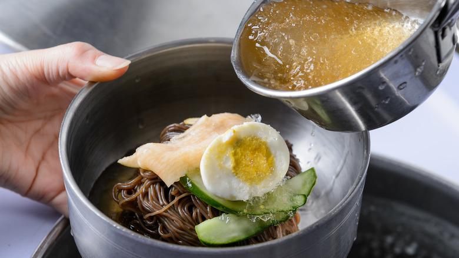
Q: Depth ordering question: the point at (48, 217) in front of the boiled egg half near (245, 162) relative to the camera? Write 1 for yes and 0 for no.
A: 0
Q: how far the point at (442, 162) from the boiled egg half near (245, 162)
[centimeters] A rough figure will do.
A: about 18 centimeters
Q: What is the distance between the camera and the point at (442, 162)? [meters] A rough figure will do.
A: about 0.47 meters
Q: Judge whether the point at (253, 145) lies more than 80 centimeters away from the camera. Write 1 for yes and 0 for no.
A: 0
